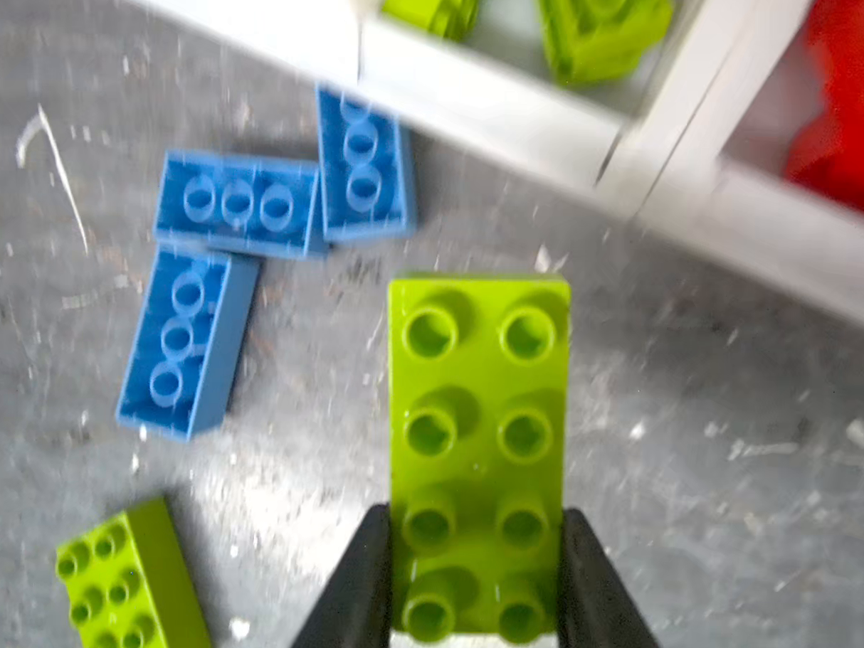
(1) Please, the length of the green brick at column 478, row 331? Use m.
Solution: The estimated length of the green brick at column 478, row 331 is 0.062 m.
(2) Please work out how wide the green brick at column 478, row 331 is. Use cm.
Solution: The estimated width of the green brick at column 478, row 331 is 3.1 cm.
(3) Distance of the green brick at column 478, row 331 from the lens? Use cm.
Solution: The green brick at column 478, row 331 sits 8.6 cm from the camera.
